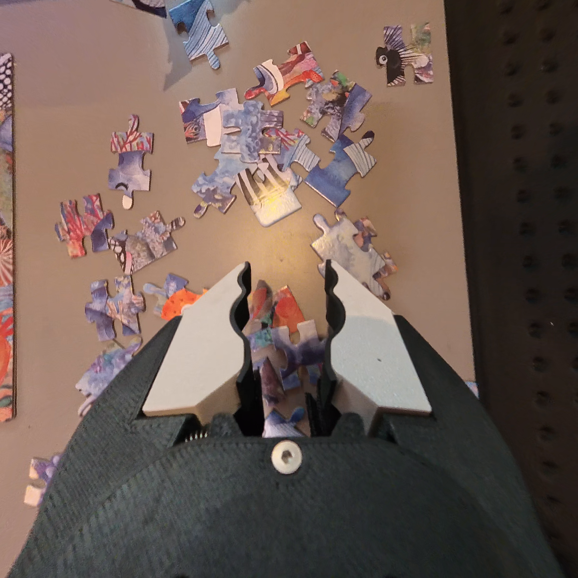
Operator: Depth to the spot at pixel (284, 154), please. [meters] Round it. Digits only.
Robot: 0.19
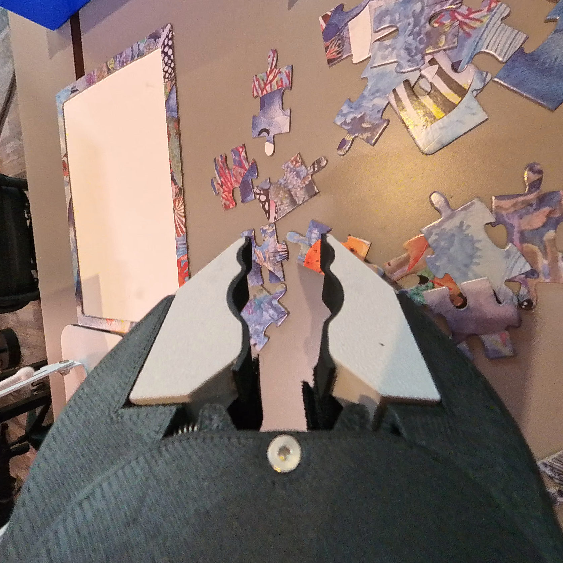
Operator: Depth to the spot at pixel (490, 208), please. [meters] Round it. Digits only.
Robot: 0.15
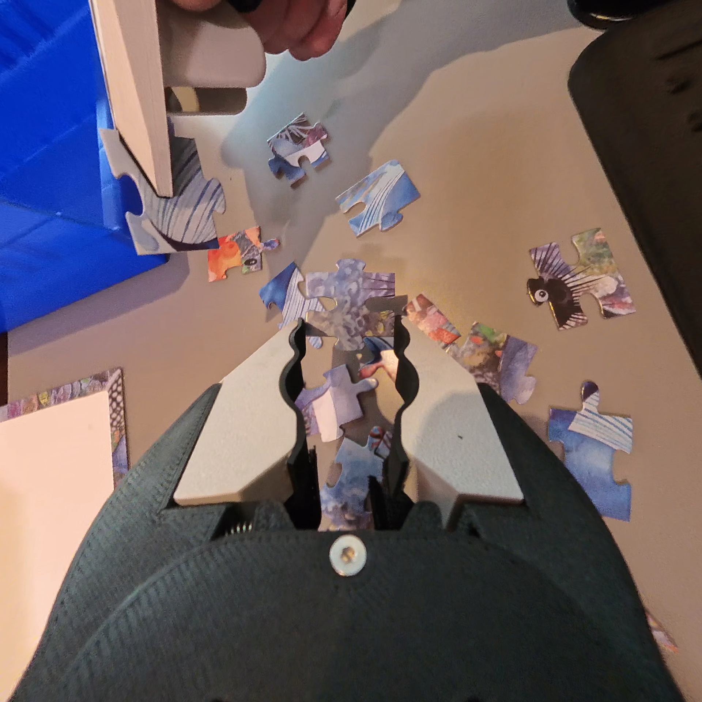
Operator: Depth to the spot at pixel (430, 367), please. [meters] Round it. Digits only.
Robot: 0.10
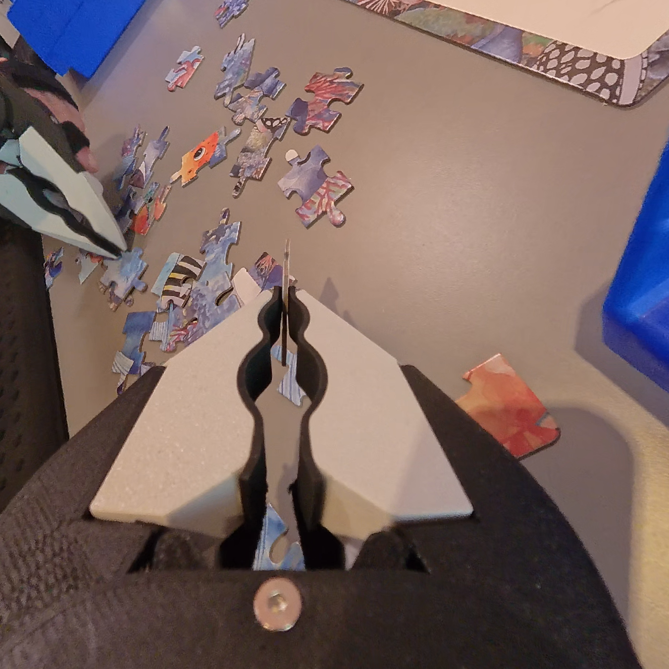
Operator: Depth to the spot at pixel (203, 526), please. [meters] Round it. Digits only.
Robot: 0.07
